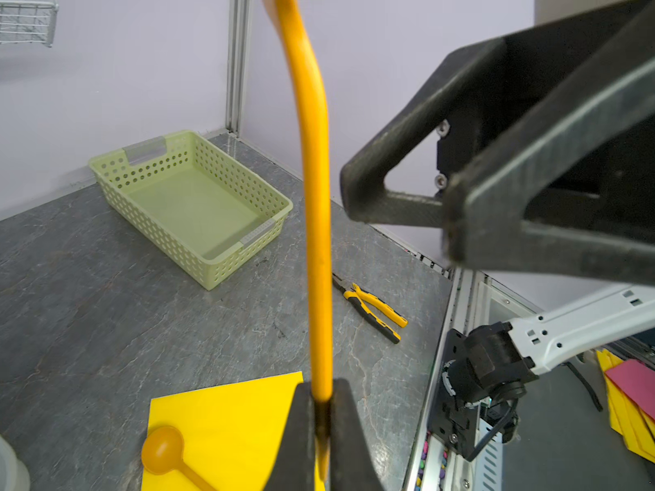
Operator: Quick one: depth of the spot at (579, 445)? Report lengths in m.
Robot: 0.486 m
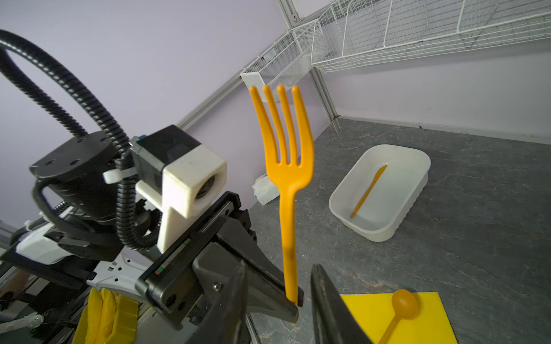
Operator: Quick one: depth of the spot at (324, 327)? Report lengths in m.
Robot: 0.060 m
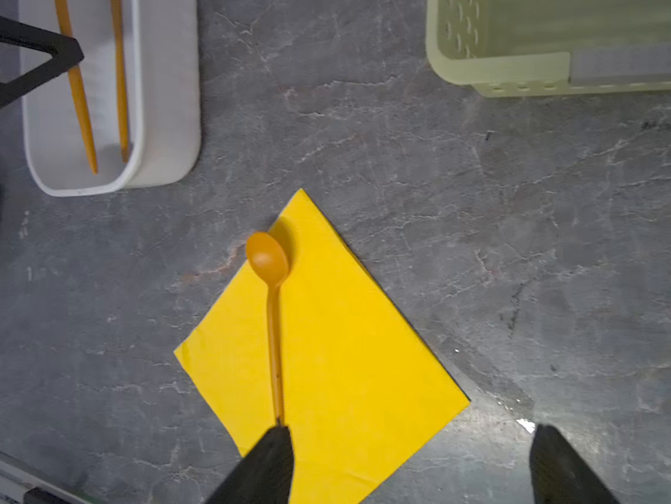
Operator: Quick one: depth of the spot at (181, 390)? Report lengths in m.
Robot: 0.427 m
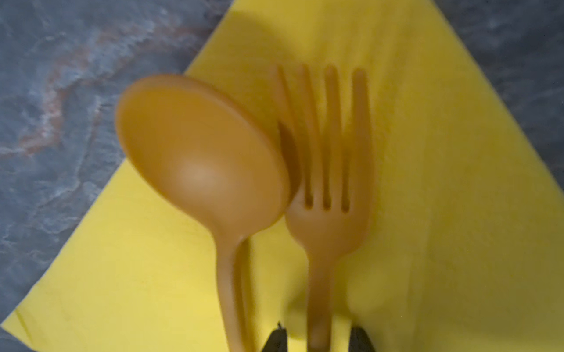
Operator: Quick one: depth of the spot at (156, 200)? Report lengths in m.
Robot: 0.098 m
